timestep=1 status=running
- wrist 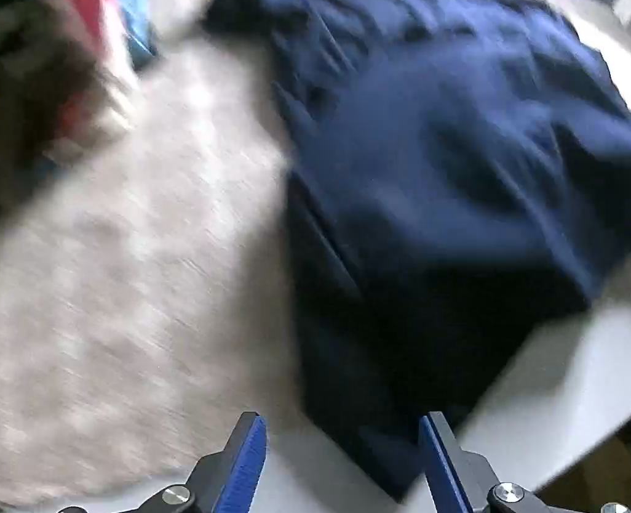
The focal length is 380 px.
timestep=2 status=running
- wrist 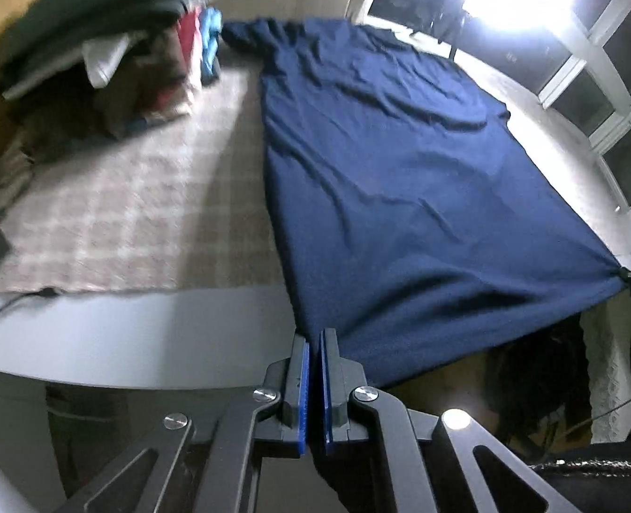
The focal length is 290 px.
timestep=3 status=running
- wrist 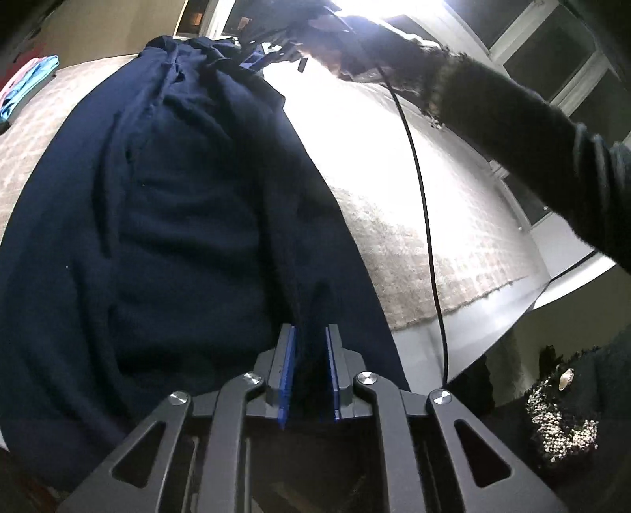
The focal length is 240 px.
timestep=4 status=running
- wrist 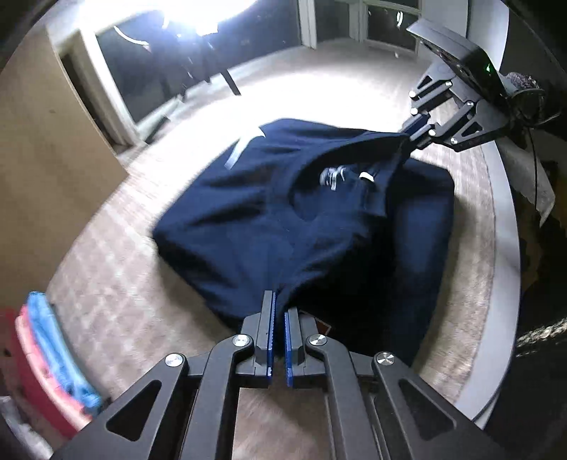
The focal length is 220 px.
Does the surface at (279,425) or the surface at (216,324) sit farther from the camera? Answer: surface at (216,324)
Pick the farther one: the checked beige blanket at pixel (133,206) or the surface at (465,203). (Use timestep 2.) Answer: surface at (465,203)
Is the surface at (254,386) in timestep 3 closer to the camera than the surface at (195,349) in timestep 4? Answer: Yes
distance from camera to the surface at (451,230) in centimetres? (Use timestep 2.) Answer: 28
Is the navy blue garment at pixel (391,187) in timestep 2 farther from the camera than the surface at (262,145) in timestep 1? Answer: Yes
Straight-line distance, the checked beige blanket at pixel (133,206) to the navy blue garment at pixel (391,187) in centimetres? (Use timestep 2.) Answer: 26
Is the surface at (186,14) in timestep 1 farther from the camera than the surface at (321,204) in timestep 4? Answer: Yes
